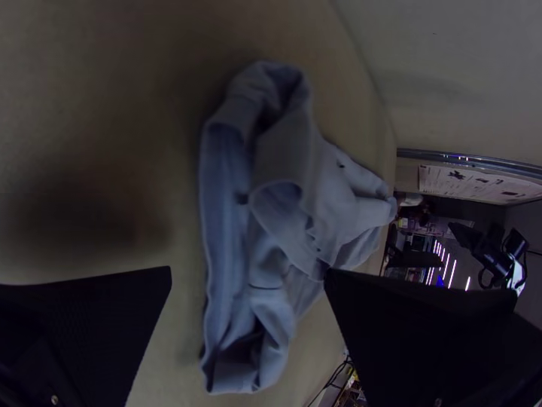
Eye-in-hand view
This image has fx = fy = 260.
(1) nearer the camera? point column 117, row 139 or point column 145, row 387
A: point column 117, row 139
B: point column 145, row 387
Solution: A
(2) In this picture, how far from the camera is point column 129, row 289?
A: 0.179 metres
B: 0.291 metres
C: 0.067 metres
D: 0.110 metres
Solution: C
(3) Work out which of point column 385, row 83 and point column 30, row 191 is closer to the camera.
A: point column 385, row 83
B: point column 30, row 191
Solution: B
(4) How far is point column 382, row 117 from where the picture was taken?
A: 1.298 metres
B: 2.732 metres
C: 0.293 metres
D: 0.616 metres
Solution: D
